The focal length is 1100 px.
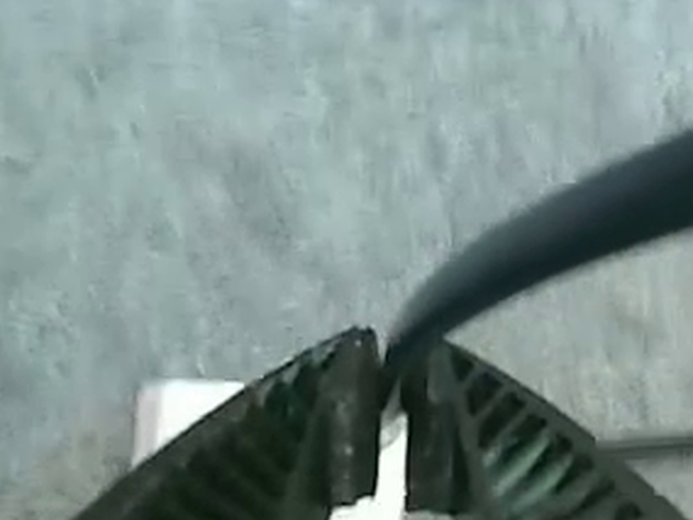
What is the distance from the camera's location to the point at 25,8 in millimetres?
220

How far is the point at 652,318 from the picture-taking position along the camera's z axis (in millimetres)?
269

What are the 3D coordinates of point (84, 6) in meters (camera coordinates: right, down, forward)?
(-0.052, -0.051, 0.224)

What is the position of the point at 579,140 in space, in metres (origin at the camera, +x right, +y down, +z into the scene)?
(0.058, -0.030, 0.267)

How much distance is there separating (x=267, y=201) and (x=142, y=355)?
40mm

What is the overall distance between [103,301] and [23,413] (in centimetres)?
2.4

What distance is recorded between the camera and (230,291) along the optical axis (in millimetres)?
229

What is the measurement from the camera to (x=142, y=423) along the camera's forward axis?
0.691 feet

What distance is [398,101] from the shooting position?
0.249 meters

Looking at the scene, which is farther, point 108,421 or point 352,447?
point 108,421

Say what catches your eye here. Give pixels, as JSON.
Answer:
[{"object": "small white block", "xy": [174, 408]}]

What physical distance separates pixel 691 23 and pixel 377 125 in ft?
0.332

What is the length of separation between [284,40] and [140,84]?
0.033 metres

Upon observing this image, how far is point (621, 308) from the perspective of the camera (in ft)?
0.870

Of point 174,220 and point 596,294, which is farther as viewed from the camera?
point 596,294

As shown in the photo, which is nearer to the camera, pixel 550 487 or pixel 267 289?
pixel 550 487

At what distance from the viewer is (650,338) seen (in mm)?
268

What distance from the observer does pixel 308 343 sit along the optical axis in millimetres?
234
